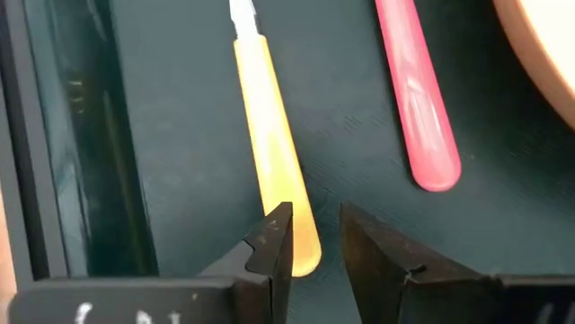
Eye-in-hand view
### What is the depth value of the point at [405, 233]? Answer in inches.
5.0

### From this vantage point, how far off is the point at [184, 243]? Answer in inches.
4.9

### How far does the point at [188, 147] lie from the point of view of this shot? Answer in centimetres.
12.7

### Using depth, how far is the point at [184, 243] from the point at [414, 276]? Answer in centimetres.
9.9

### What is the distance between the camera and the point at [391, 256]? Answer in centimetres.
6.4

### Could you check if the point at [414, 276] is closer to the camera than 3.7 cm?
No.

